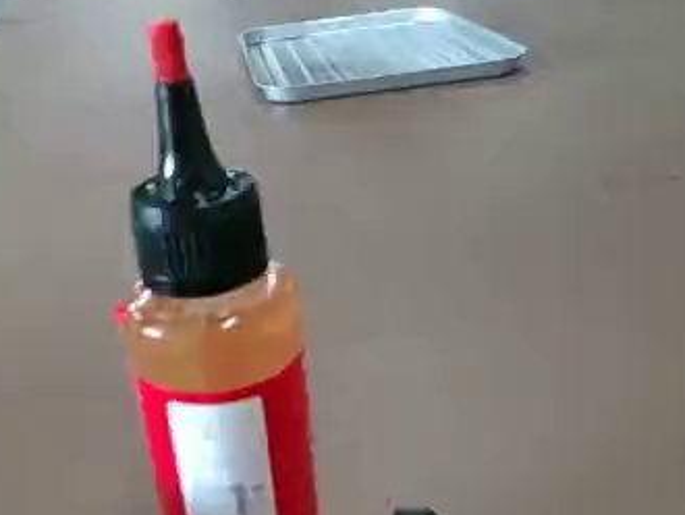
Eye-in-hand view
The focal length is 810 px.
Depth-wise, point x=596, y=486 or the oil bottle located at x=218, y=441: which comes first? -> The oil bottle located at x=218, y=441
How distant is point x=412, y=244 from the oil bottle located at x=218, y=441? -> 22.0 centimetres
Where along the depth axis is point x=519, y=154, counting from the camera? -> 44.3 centimetres
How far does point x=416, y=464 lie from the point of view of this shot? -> 22.4 centimetres
